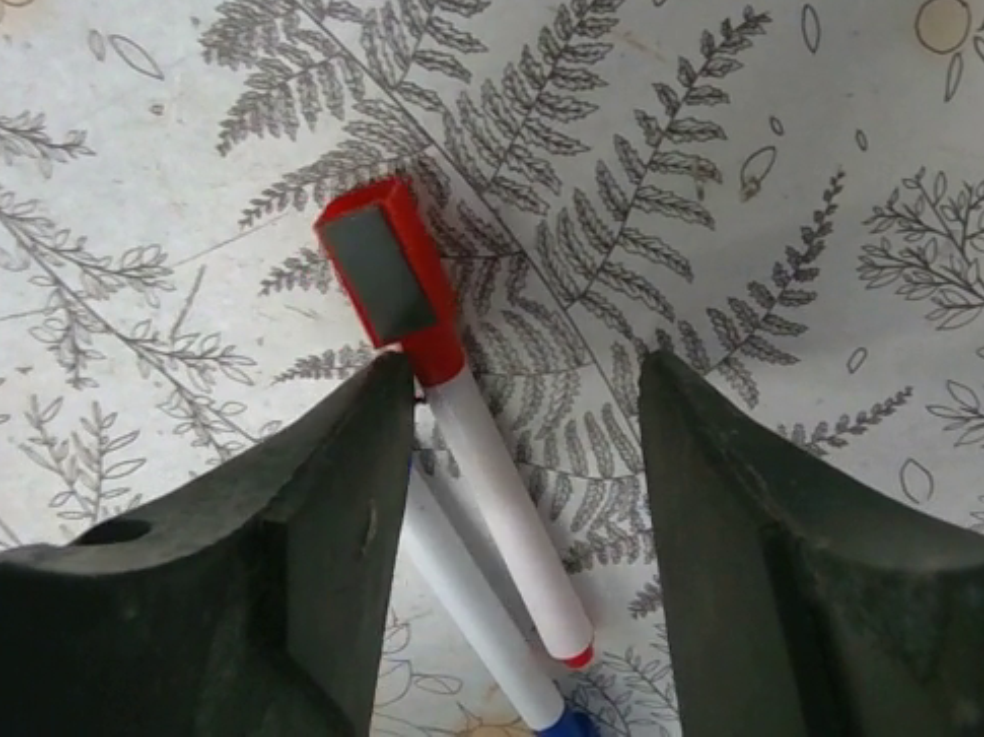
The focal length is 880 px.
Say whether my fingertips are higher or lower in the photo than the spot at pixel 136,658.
higher
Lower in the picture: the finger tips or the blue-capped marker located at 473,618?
the blue-capped marker located at 473,618
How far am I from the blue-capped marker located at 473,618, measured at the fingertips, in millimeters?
56 mm
